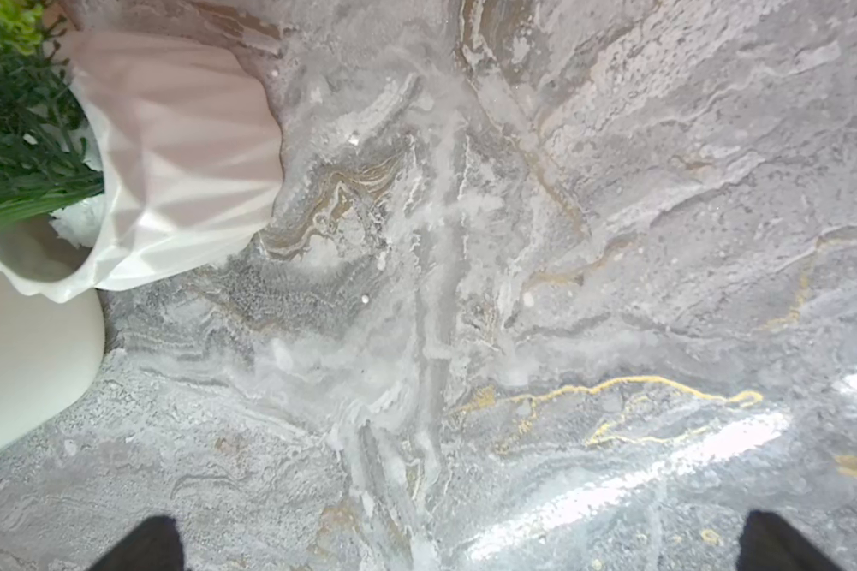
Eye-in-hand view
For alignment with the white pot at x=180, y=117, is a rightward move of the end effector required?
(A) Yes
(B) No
(B)
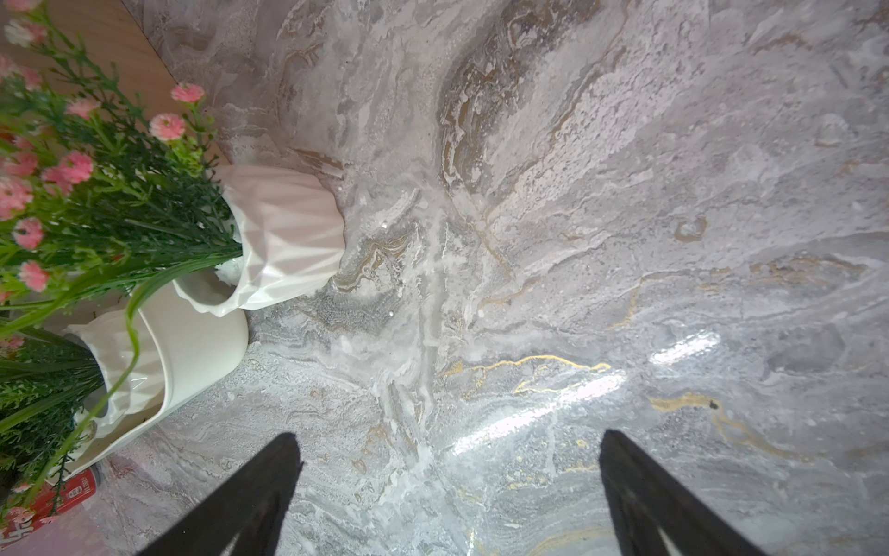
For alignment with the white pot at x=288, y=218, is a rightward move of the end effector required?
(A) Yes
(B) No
(B)
